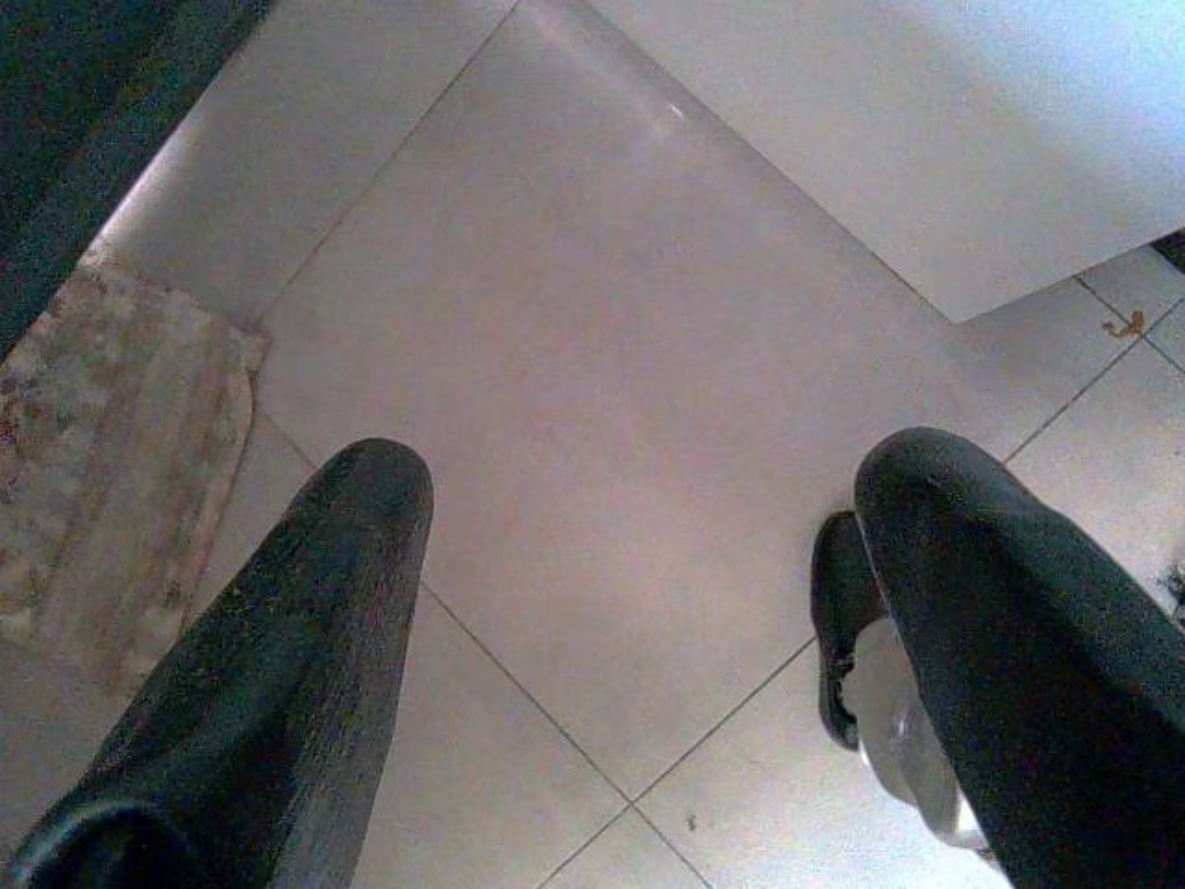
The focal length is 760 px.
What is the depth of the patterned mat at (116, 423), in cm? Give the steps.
Real size ≈ 35.7 cm
Edge pixels: (44, 649), (160, 288)
Apparent size = √((160 - 44)² + (649 - 288)²) = 379 px
Depth = focal length · real size / apparent size = 760 · 35.7 / 379 = 71.6 cm
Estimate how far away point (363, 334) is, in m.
0.699
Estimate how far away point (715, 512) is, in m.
0.643
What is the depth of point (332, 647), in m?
0.065
